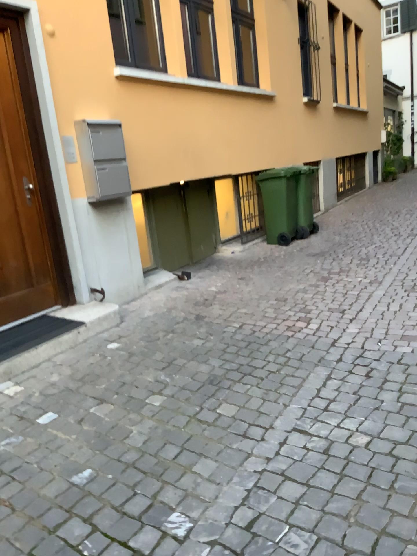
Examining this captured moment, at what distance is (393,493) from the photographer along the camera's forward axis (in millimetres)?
1787

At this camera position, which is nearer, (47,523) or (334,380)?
(47,523)

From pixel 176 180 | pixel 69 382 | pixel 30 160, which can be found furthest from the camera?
pixel 176 180

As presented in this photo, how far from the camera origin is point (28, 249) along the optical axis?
12.1 feet

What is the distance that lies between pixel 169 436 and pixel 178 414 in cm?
20

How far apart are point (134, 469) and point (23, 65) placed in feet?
10.1

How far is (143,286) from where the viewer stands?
4.90 meters

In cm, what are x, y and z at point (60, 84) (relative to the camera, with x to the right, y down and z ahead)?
(-120, -152, 377)

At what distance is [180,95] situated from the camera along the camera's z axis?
4945 mm

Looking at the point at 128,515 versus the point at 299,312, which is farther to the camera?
the point at 299,312

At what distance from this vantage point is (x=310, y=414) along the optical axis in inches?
95.7

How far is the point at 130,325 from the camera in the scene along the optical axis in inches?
152

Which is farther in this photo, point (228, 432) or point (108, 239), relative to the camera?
point (108, 239)

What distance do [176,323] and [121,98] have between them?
2197 mm

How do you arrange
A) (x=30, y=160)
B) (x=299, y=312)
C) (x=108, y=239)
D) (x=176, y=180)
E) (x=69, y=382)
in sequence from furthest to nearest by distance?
(x=176, y=180) → (x=108, y=239) → (x=299, y=312) → (x=30, y=160) → (x=69, y=382)

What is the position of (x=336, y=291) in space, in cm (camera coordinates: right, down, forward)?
(123, 18, 441)

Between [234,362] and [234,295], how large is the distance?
146 centimetres

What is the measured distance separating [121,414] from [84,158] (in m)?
2.32

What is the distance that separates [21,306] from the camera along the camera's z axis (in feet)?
12.0

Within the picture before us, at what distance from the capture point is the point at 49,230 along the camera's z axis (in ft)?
12.5

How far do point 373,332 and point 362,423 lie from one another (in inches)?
48.8

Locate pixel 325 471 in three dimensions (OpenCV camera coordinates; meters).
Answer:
(0.50, 0.85, 1.97)

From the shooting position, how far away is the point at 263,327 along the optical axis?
144 inches
